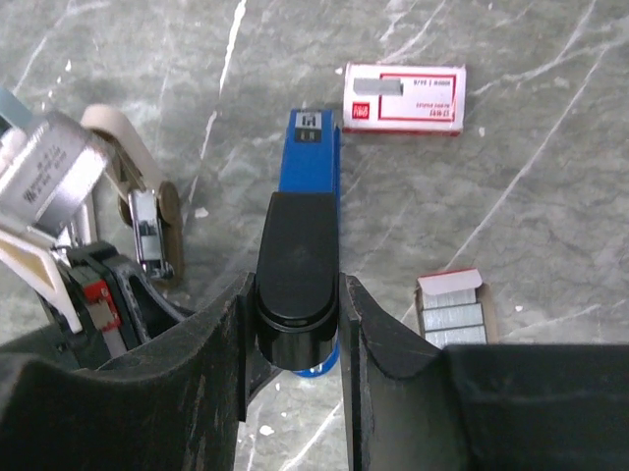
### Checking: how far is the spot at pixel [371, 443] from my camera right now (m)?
I'd say 0.082 metres.

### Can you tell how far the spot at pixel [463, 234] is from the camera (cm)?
Looks like 25.6 centimetres.

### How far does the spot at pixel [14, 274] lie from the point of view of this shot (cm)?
Its depth is about 27.7 centimetres.

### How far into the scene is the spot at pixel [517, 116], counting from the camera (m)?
Depth: 0.253 metres.

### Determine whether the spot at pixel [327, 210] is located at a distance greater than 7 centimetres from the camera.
yes

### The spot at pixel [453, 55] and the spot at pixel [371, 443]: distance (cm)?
23.9 centimetres

